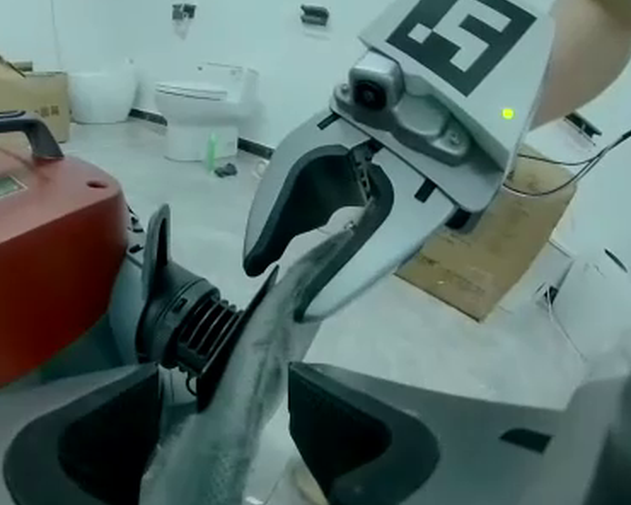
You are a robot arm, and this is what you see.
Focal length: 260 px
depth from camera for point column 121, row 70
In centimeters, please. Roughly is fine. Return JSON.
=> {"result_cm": 152}
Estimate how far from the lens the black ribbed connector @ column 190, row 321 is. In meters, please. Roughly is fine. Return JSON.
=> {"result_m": 0.12}
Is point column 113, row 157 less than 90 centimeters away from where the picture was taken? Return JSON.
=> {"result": false}
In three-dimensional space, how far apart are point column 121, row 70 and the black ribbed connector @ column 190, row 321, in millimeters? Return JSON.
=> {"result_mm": 2650}
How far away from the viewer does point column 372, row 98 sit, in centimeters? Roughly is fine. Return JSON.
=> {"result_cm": 12}
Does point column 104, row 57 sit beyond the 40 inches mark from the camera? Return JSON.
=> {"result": true}
